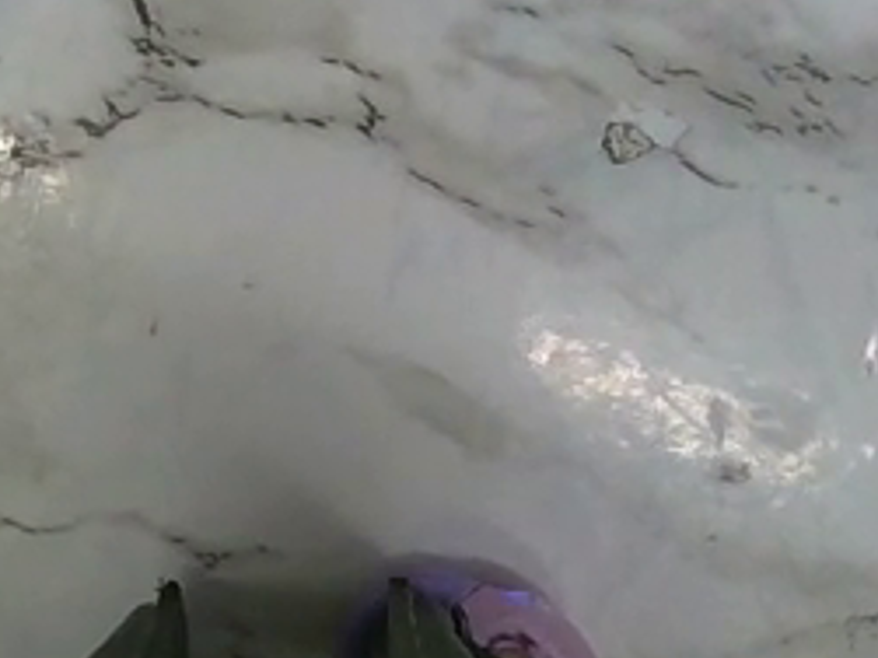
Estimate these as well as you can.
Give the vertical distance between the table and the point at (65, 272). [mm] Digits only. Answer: 0
